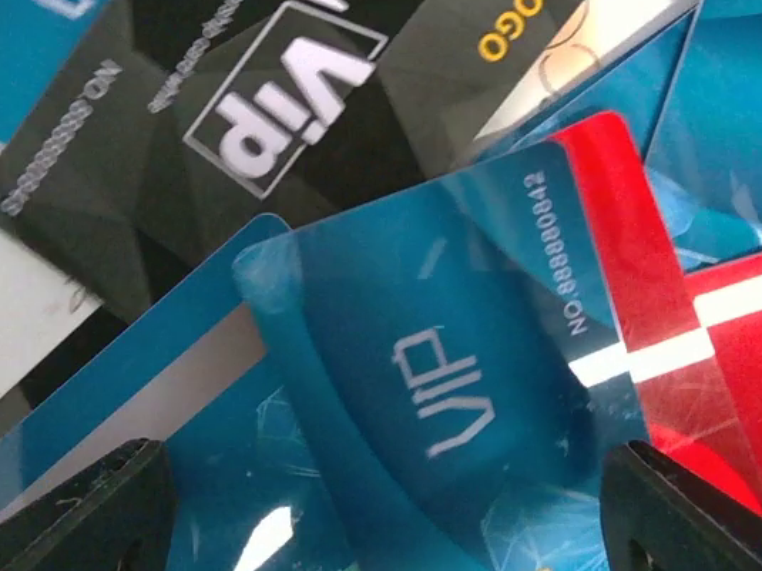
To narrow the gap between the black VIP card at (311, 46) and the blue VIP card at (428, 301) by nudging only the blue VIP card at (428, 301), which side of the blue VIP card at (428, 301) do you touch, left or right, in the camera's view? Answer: right
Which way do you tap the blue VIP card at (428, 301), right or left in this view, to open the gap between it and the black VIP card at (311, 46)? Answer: right
